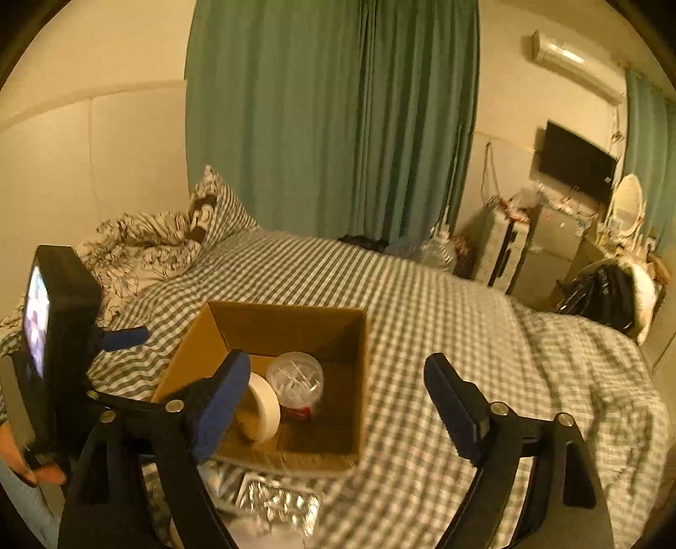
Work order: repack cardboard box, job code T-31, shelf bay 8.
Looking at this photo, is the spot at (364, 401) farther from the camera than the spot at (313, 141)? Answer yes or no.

No.

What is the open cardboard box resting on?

A bed with checkered bedding

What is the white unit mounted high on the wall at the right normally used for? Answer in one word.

Cooling

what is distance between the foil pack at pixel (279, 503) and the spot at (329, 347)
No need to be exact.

224 mm.

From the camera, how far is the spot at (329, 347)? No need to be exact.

359 mm.

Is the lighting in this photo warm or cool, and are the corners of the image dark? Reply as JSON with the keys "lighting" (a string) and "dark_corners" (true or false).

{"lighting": "warm", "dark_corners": true}

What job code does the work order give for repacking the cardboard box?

T-31

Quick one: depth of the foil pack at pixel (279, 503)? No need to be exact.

211 mm.

